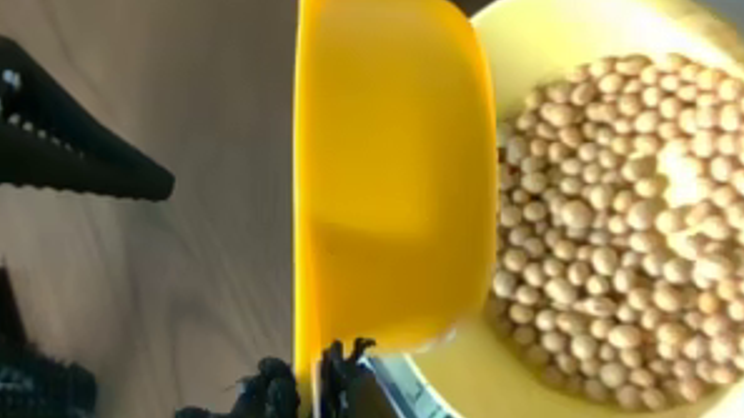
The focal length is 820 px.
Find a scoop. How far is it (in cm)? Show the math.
Location: (384, 178)
Edge pixels: (294, 191), (497, 191)
Apparent span = 497 - 294 = 203 px
Real span: about 3.1 cm
Distance from the camera = focal length * real span / apparent span = 820 * 3.1 / 203 = 12.5 cm
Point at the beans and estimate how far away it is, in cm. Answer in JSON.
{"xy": [647, 229], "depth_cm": 21.1}
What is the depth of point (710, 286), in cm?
20.2
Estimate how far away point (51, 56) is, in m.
0.698
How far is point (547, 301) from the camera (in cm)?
22.6
